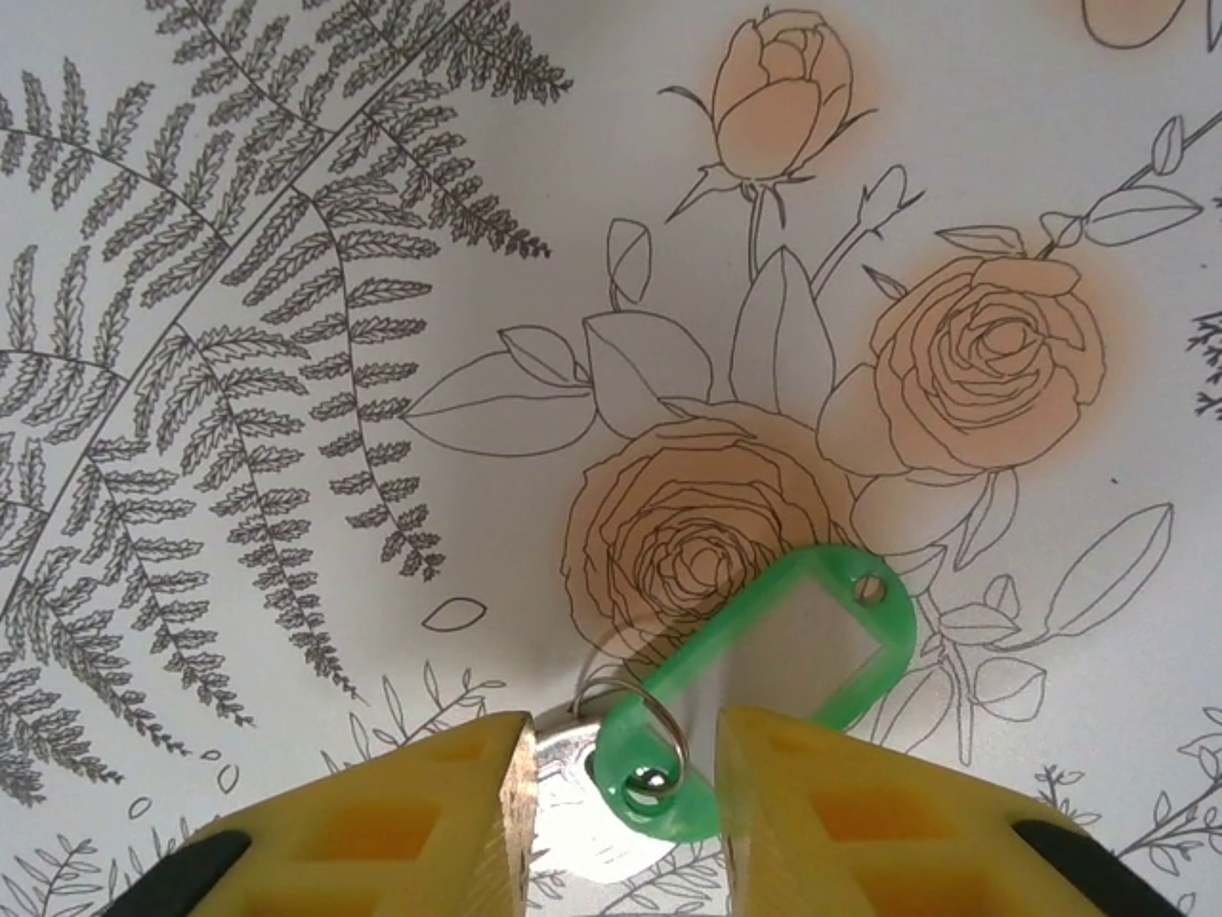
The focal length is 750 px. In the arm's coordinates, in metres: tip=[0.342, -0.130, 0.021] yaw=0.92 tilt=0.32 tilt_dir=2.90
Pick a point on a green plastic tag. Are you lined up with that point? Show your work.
Green plastic tag: pixel (776, 660)
Spot straight below the gripper: (631, 719)
Gap right in the picture ≈ 0.018 m
Gap up in the picture ≈ 0.008 m
Picture right, in the arm's axes = (cos(yaw), sin(yaw)) = (cos(0.92), sin(0.92)) = (0.606, 0.796)
Picture up, in the arm's axes = (-sin(yaw), cos(yaw)) = (-0.796, 0.606)
Move = gap right × picture right + gap up × picture up = 0.018 × (0.606, 0.796) + 0.008 × (-0.796, 0.606) = (0.005, 0.019) m
Goal = tip + move = (0.342, -0.130) + (0.005, 0.019) = (0.347, -0.111) m
Distance to move = √(0.005² + 0.019²) = 0.01965 m
Lined up (within 0.02 m)? 0.01965 < 0.02, so yes
